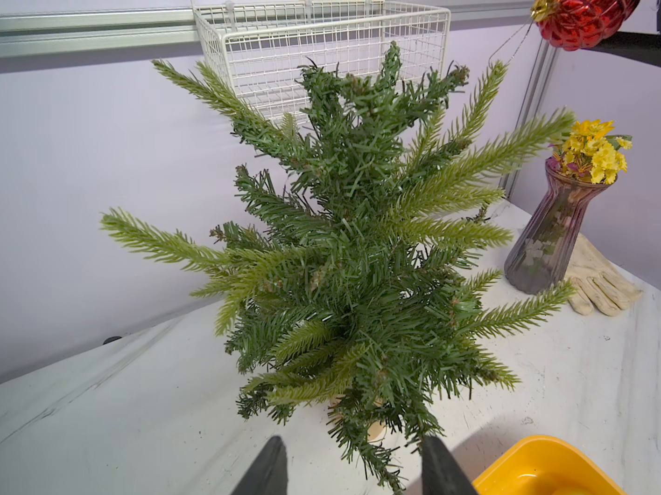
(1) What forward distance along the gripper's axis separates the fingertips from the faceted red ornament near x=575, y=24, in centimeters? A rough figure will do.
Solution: about 17 centimeters
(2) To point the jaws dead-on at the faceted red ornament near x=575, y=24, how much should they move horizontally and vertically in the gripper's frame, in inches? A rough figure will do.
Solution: right by 5 inches; up by 5 inches
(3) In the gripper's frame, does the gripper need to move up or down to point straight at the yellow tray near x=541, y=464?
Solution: down
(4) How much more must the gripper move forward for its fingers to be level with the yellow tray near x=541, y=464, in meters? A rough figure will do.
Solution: about 0.17 meters
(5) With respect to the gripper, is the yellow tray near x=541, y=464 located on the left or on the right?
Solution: right
